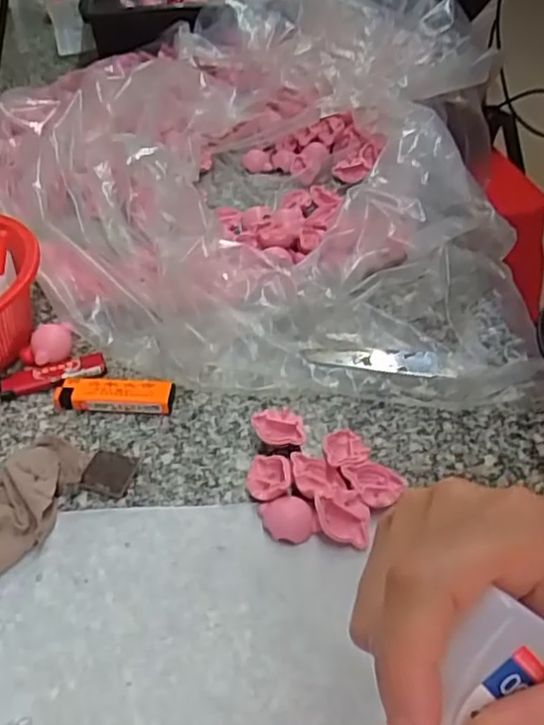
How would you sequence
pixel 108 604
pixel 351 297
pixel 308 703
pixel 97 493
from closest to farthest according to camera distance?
pixel 308 703 < pixel 108 604 < pixel 97 493 < pixel 351 297

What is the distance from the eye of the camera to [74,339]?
0.491 meters

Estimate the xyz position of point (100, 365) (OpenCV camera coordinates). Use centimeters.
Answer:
(-12.3, 0.3, 47.4)

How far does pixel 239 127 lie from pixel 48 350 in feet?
1.153

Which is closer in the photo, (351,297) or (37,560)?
(37,560)

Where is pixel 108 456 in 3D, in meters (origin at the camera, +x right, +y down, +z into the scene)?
(-0.103, 0.059, 0.413)

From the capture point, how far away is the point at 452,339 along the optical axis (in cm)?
49.6

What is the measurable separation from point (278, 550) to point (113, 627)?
9.8 centimetres

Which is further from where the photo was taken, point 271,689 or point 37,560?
point 37,560

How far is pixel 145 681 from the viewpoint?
0.323 m

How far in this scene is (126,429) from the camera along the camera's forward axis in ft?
1.444

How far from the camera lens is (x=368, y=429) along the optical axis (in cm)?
43.9

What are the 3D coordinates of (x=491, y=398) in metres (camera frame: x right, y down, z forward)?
(0.146, 0.024, 0.452)

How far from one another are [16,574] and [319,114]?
0.477 meters

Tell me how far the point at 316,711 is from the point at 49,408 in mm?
263

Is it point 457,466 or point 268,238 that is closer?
point 457,466

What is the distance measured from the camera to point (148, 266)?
1.634 ft

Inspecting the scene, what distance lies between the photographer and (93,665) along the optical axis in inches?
12.95

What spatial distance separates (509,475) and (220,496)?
0.579 ft

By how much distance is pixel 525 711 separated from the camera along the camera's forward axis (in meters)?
0.162

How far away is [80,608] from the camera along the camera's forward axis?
35.0cm

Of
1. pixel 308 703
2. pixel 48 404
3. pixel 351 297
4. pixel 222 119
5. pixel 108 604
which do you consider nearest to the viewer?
pixel 308 703

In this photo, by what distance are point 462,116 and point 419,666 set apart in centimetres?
77.6
